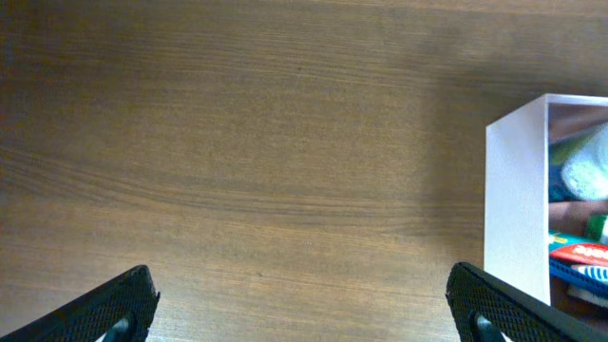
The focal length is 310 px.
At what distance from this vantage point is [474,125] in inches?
13.86

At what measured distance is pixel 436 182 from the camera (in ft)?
1.128

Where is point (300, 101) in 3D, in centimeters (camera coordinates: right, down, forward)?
(-0.6, -8.5, 37.0)

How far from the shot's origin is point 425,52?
0.371m

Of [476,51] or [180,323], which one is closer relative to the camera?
[180,323]

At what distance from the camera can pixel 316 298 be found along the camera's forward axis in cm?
33.1

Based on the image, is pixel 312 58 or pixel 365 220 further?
pixel 312 58

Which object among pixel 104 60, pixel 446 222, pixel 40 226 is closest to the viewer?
pixel 446 222

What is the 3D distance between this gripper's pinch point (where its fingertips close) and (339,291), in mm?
257

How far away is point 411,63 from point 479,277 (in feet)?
1.116

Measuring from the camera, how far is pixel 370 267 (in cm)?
33.3

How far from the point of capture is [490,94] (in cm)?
35.7

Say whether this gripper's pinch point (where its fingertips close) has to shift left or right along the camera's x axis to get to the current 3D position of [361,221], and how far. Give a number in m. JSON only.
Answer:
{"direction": "right", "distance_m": 0.063}

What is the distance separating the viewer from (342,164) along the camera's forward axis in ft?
1.161

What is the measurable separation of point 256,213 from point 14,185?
30.4 cm

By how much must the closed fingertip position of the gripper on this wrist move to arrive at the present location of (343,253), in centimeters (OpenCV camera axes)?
(4.2, 5.5, 24.2)

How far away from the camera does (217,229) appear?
350 mm

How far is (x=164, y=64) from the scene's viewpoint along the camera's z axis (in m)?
0.390

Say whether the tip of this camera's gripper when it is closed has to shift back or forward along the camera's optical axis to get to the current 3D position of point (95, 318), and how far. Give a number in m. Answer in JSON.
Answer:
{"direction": "back", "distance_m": 0.026}

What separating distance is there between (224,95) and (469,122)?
291 millimetres

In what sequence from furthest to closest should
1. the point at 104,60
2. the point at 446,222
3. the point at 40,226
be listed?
the point at 104,60 → the point at 40,226 → the point at 446,222

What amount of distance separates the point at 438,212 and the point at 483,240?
5.5 centimetres

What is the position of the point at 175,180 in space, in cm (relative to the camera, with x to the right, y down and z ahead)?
(-15.3, 1.0, 36.3)

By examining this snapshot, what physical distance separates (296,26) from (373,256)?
294 mm

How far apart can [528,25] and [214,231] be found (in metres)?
0.447

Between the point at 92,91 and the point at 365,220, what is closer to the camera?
the point at 365,220

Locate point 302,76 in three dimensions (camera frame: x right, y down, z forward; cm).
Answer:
(-0.3, -11.6, 37.5)
